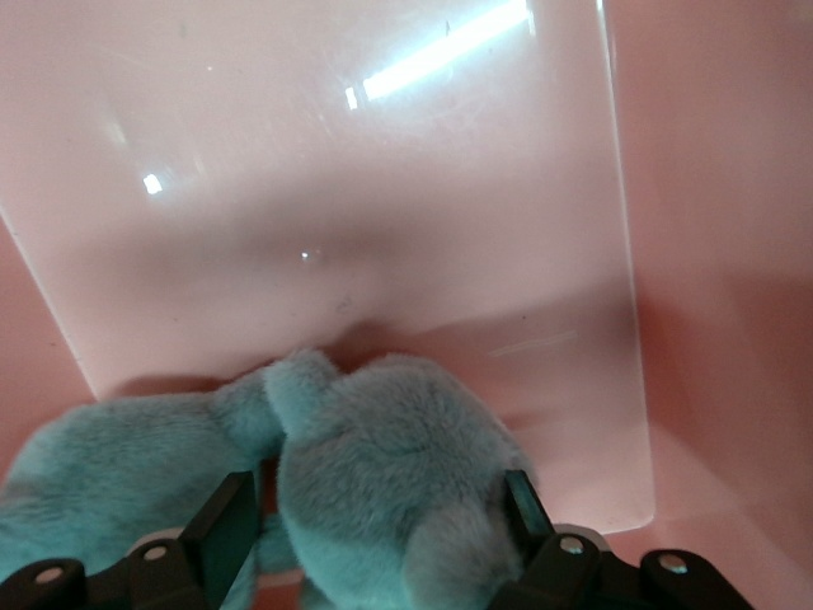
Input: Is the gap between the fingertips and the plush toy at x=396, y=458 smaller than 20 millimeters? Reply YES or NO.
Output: NO
